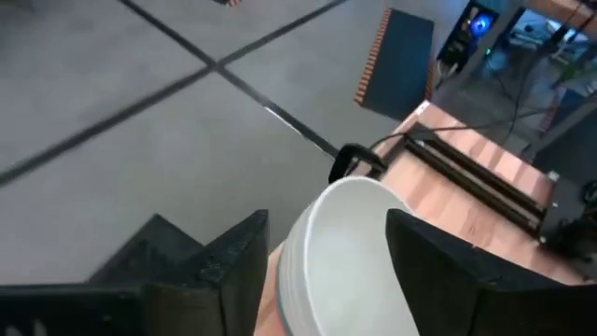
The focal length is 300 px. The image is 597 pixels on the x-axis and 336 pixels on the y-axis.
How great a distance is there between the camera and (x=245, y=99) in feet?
6.057

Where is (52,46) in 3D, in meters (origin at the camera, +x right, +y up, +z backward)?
(-1.569, 0.786, -1.881)

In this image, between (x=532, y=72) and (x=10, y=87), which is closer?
(x=10, y=87)

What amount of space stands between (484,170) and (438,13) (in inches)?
107.37

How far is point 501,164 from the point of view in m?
0.671

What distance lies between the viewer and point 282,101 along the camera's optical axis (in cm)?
188.6

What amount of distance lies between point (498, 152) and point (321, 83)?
1480 mm

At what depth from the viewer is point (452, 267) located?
0.222 ft

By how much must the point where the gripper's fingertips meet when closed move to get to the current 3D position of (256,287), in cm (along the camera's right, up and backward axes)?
(-2.3, -1.4, 2.4)

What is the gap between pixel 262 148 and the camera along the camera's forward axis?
1649 millimetres

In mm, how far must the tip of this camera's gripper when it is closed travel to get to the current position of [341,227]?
173

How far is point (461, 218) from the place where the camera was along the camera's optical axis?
1.878 ft

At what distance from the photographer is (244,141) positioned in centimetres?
166.0

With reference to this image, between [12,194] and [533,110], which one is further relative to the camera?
[533,110]

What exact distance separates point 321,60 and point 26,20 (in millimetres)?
1985

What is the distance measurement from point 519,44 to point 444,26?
1.986 ft

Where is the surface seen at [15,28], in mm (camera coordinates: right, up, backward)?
(-1834, 913, -1921)

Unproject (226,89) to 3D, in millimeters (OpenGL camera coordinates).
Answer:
(-467, 508, -1871)

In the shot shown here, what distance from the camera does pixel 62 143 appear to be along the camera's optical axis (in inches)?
58.71

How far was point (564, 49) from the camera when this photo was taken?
2381 millimetres

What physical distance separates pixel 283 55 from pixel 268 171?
3.316ft

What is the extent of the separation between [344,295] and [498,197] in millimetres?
492

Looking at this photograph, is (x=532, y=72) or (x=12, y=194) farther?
(x=532, y=72)

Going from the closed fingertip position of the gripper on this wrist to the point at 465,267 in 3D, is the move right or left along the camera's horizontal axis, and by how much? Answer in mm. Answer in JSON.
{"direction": "right", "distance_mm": 25}

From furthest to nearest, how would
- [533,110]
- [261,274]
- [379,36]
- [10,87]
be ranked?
[379,36], [533,110], [10,87], [261,274]

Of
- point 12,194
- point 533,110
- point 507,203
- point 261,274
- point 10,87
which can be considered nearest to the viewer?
point 261,274

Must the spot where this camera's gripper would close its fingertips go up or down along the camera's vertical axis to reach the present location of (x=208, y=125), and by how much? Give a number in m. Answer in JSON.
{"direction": "up", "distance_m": 0.273}
